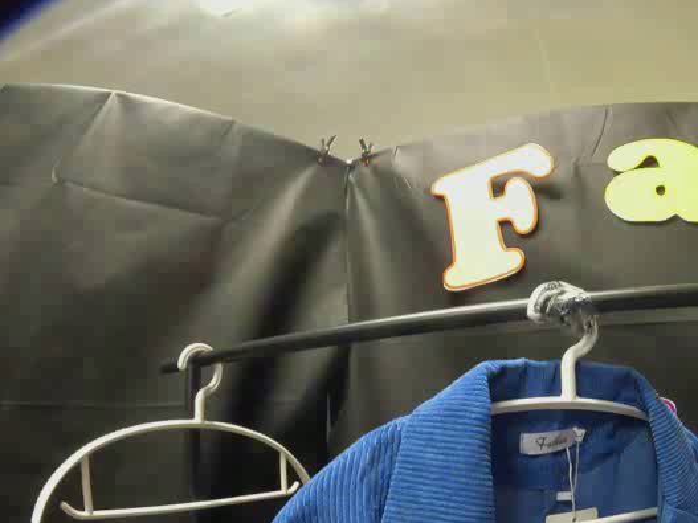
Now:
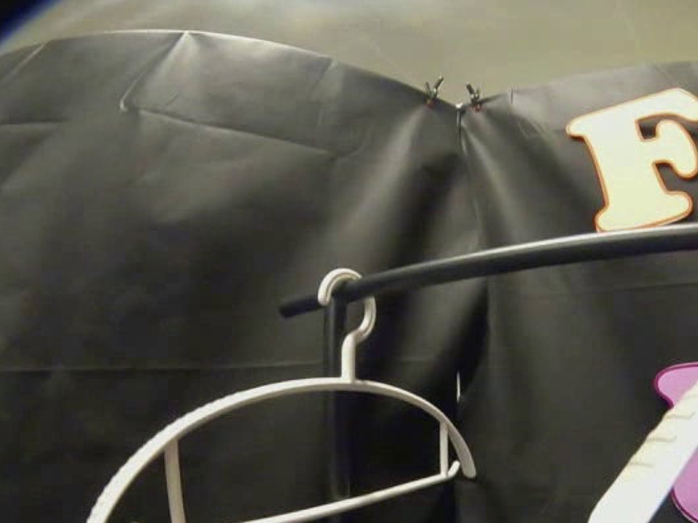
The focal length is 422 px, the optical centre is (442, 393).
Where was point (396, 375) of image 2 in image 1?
[268, 411]
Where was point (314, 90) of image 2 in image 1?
[213, 157]
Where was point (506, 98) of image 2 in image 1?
[390, 154]
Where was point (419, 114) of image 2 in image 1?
[308, 174]
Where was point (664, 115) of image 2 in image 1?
[514, 173]
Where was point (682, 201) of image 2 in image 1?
[516, 257]
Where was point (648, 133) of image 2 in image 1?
[497, 191]
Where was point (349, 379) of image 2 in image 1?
[199, 420]
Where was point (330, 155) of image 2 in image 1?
[220, 222]
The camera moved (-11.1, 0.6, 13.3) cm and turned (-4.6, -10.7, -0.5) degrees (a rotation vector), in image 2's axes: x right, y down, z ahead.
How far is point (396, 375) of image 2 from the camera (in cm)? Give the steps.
In image 1: (268, 411)
Lens distortion: too large to triangulate
Depth ≈ 60.9 cm
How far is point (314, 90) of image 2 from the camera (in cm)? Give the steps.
In image 1: (213, 157)
Lens distortion: too large to triangulate
Depth ≈ 54.0 cm
